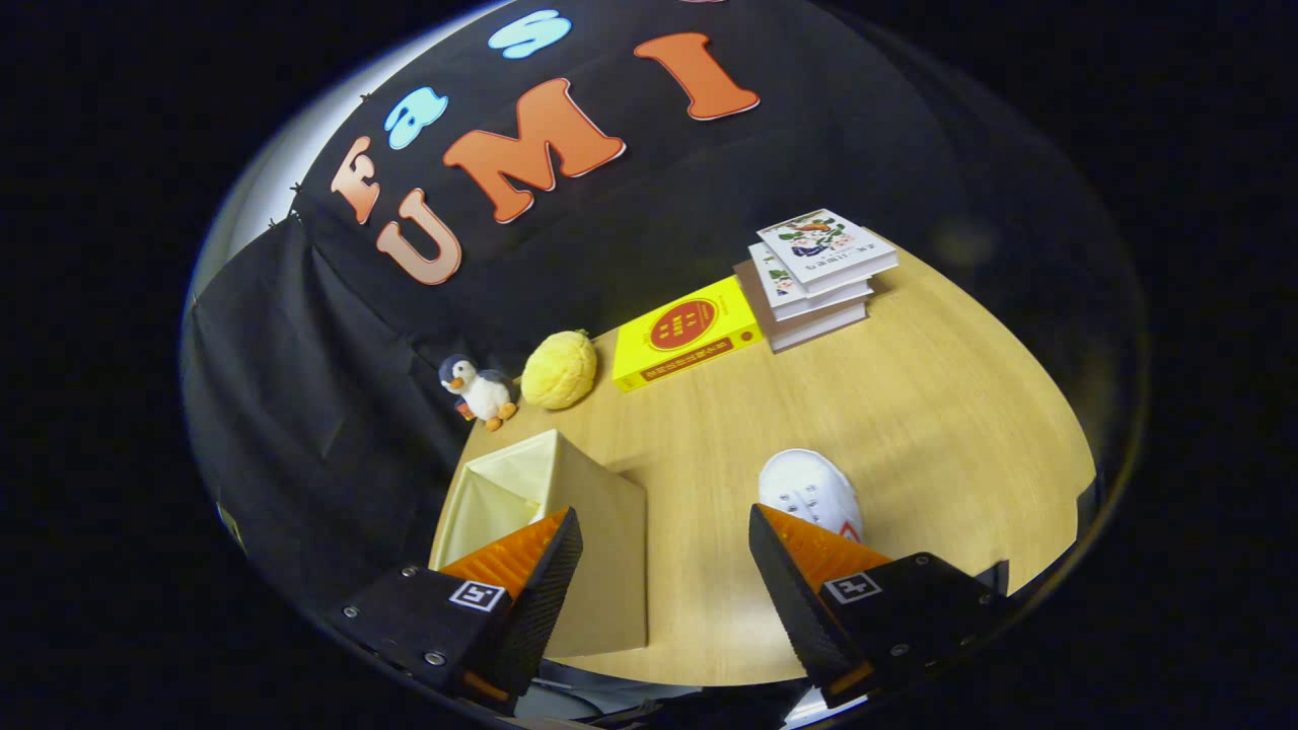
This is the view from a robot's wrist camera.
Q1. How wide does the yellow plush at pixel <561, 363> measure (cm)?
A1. 14.3 centimeters

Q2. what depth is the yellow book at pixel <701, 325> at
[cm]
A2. 56.9 centimeters

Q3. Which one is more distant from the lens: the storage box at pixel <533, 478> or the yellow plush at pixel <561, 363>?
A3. the yellow plush

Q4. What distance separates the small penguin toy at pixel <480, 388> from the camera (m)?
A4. 0.741 meters

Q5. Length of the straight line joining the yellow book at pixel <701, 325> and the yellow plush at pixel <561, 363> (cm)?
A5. 27.5 centimeters

